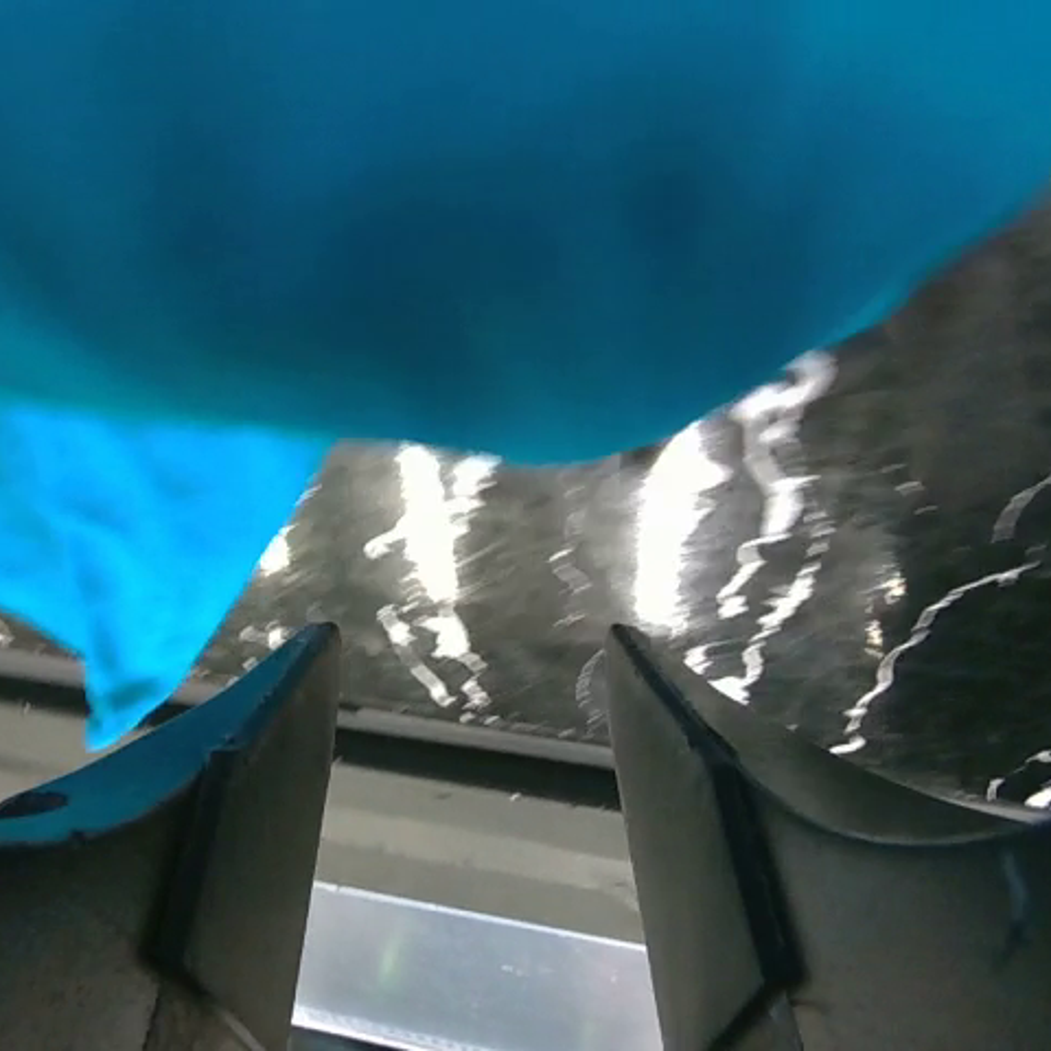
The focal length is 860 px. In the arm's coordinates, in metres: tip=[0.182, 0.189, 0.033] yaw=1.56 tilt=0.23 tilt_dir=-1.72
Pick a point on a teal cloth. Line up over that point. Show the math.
Teal cloth: at (112, 252)
Spot straight below the gripper: (503, 527)
Error right in the picture ≈ -0.062 m
Error up in the picture ≈ 0.054 m
Picture right, in the arm's axes = (cos(yaw), sin(yaw)) = (cos(1.56), sin(1.56)) = (0.011, 1.000)
Picture up, in the arm's axes = (-sin(yaw), cos(yaw)) = (-1.000, 0.011)
Move = error right × picture right + error up × picture up = -0.062 × (0.011, 1.000) + 0.054 × (-1.000, 0.011) = (-0.055, -0.061) m
New position = tip + move = (0.182, 0.189) + (-0.055, -0.061) = (0.127, 0.128) m
Length of the move = √((-0.055)² + (-0.061)²) = 0.082 m
Lined up already (within 0.02 m)? 0.082 ≥ 0.02, so no
